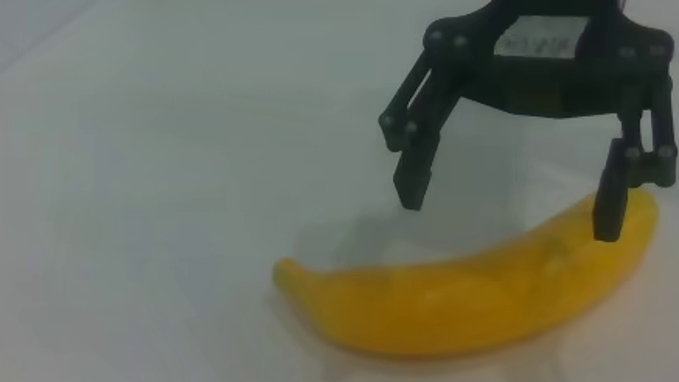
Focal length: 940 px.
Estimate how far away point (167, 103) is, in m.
0.636
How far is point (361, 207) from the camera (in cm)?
49.5
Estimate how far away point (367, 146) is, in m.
0.556
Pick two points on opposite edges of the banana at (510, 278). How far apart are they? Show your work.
Actual size ≈ 15.7 cm
Endpoints: (309, 321), (645, 250)
Apparent size = √((645 - 309)² + (321 - 250)²) = 343 px
